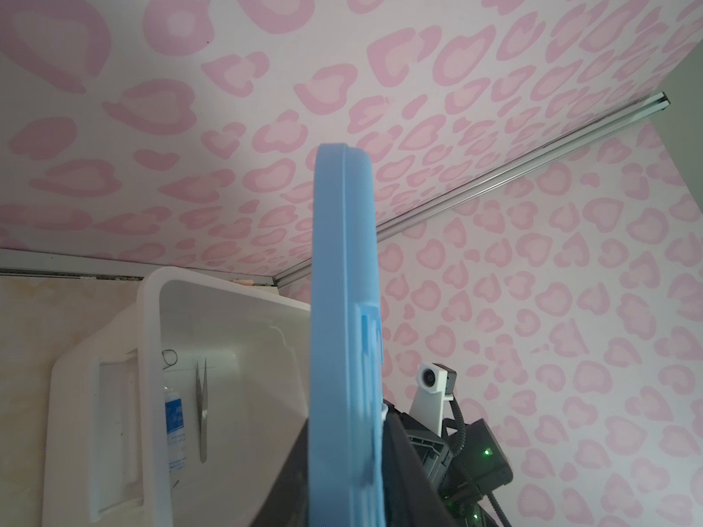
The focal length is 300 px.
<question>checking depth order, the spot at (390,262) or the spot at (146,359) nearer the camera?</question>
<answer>the spot at (146,359)</answer>
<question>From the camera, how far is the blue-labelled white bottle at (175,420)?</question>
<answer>36.5 cm</answer>
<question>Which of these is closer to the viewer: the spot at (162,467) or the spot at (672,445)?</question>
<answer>the spot at (162,467)</answer>
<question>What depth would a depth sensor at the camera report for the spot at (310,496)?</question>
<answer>6.6 cm</answer>
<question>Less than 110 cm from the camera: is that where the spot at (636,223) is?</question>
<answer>yes</answer>
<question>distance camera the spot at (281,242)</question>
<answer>61.9 cm</answer>
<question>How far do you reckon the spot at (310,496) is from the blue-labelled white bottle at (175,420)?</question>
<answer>38.9 cm</answer>
